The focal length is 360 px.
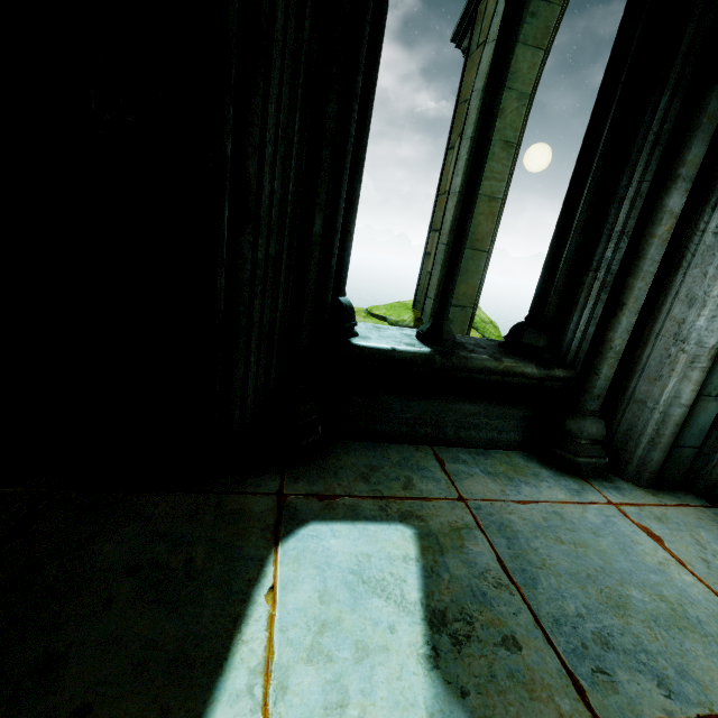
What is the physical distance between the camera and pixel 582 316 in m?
2.65

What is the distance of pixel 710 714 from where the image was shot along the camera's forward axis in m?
1.28

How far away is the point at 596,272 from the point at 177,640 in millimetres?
3109

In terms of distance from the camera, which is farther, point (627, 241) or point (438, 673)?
point (627, 241)

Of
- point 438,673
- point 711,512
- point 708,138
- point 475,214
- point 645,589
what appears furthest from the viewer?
point 475,214

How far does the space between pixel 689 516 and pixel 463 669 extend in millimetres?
2165

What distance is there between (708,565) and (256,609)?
2.42 m

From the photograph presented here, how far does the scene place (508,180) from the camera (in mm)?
6133

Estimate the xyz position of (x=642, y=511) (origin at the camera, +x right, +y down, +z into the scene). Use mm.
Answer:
(1883, 1011, 2387)

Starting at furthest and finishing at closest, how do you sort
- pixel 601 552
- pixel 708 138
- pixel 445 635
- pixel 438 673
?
pixel 708 138
pixel 601 552
pixel 445 635
pixel 438 673

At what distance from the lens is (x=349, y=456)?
7.97 ft

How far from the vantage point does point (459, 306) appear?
6703 millimetres

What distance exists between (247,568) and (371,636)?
57 cm

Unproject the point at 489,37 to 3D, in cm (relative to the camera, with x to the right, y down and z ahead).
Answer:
(207, -510, 569)

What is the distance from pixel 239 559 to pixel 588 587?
64.6 inches

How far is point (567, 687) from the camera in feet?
4.22

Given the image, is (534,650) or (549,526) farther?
(549,526)

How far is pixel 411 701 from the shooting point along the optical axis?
1.17m

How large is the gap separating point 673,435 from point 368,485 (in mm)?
2187

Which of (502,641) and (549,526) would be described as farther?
(549,526)

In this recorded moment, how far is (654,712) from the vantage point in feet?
4.11

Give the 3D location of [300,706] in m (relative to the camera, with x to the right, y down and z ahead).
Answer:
(-0.18, 1.07, 1.11)

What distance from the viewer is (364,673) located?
1220mm
